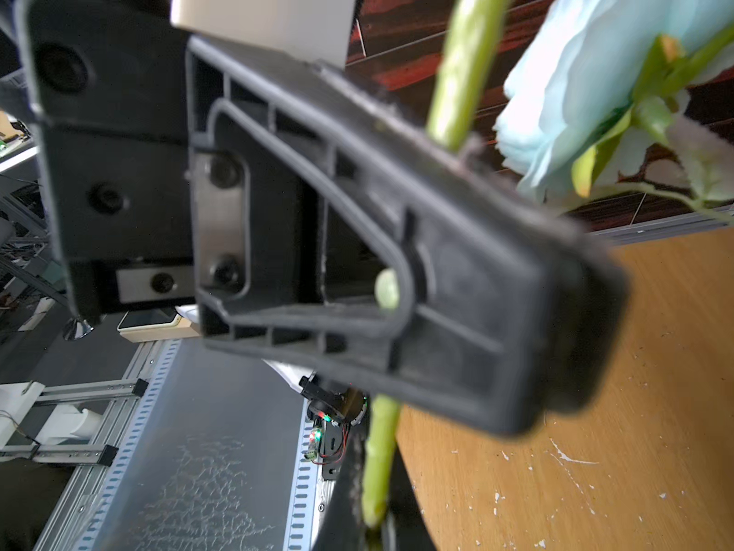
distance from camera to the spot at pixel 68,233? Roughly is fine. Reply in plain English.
About 7 cm from the camera.
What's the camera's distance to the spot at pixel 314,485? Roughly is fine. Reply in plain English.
Somewhere near 47 cm.
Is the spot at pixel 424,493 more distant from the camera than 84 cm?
No
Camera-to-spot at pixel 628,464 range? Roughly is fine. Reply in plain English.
Depth: 39 cm.
